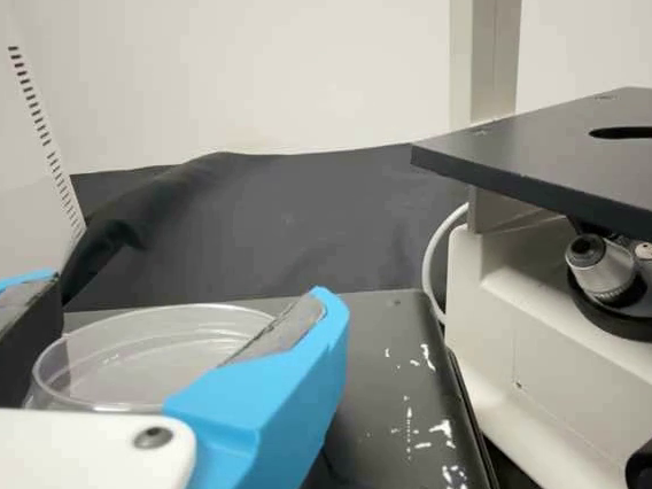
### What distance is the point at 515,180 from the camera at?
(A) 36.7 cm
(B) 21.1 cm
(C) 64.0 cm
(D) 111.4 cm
B

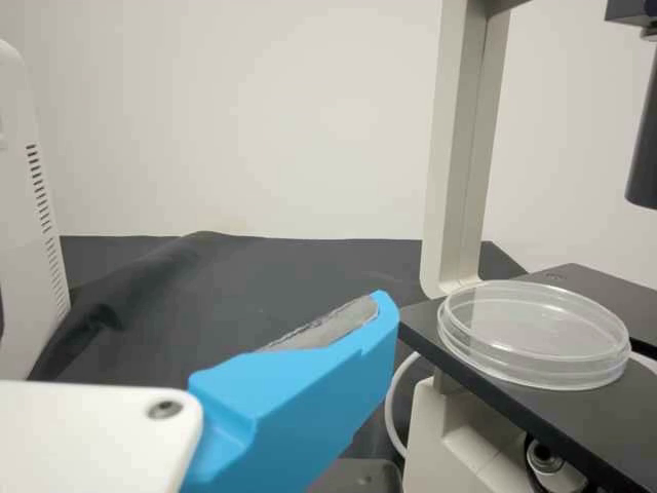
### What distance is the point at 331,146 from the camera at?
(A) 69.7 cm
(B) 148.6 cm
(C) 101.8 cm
C

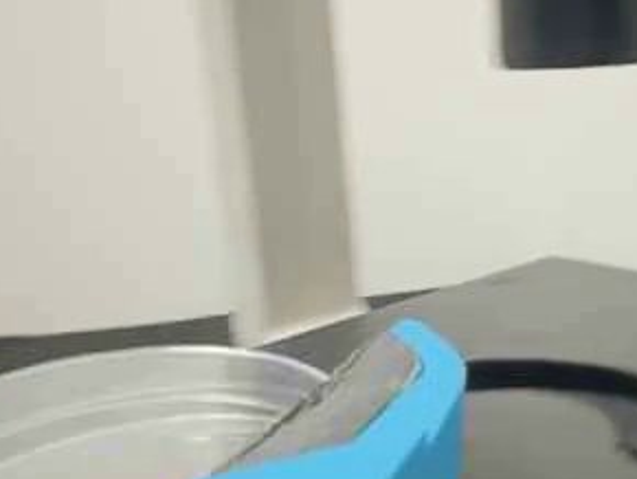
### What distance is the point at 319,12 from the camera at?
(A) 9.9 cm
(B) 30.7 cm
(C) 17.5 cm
B

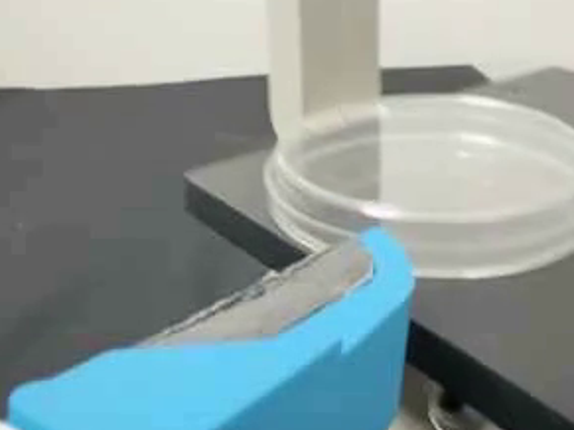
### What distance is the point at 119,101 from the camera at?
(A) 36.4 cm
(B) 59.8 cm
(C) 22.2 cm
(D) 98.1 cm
D

